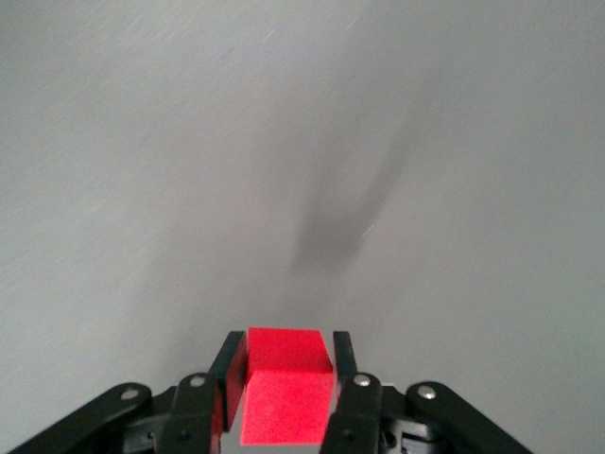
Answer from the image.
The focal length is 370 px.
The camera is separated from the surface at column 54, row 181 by 0.203 m.
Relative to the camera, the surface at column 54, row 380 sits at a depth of 0.228 m.
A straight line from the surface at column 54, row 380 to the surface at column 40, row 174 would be 0.129 m long.
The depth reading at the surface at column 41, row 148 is 0.199 m.
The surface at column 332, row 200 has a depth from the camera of 0.244 m.
